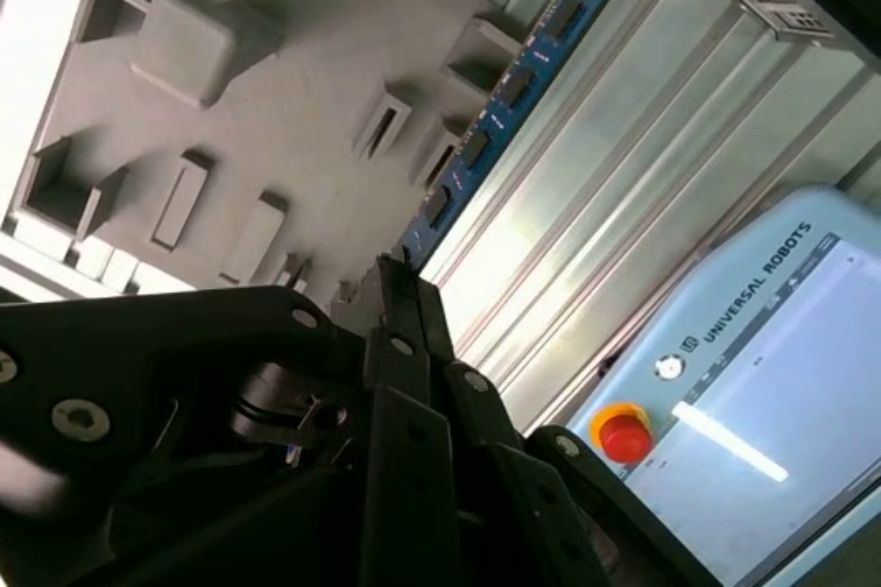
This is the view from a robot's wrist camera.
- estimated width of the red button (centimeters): 2.9
